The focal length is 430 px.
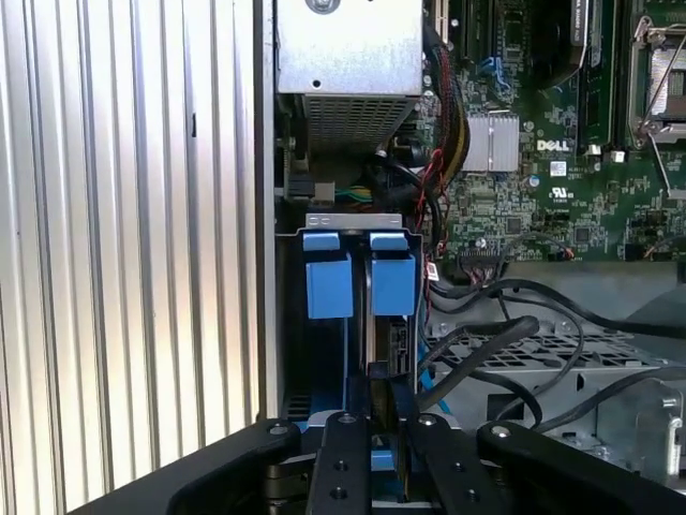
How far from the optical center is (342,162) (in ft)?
1.047

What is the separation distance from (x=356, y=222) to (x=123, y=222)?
0.228 meters

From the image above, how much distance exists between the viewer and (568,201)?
34.3 cm

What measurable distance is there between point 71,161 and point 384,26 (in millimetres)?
274

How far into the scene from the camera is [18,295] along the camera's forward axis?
0.331 meters

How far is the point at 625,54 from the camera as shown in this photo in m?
0.331

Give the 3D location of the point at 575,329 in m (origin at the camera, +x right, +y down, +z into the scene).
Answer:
(0.196, 0.056, 0.354)

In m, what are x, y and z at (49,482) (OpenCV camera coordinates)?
(-0.237, 0.178, 0.341)

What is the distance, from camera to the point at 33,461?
0.339m

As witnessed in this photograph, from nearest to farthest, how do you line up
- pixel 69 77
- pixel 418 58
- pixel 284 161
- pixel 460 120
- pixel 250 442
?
1. pixel 250 442
2. pixel 418 58
3. pixel 284 161
4. pixel 460 120
5. pixel 69 77

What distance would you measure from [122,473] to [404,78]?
0.365 metres

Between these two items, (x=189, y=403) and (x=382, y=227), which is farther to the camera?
(x=189, y=403)

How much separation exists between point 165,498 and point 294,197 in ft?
0.507

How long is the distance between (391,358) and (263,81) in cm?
13.7

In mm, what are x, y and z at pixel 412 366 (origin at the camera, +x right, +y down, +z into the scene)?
(34, 51, 209)

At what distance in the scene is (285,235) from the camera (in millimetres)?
191

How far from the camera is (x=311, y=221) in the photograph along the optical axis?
0.193 m

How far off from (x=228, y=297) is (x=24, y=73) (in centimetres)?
23.1

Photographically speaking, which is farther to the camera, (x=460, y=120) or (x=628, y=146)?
(x=628, y=146)

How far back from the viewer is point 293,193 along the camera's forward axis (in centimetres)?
20.6

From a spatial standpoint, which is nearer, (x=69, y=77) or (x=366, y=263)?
(x=366, y=263)

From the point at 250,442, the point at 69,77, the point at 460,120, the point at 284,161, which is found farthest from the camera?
the point at 69,77

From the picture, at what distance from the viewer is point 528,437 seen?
0.093 meters
